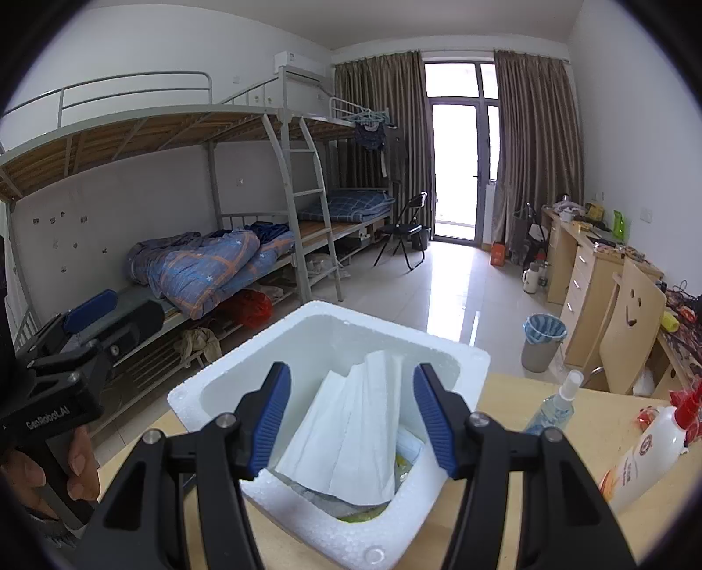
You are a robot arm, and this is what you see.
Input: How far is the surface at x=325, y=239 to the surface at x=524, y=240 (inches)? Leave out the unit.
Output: 85.2
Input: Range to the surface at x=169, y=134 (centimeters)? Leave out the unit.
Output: 121.0
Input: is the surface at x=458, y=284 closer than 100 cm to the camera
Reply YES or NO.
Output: NO
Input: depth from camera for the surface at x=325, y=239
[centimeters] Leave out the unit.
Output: 203.1
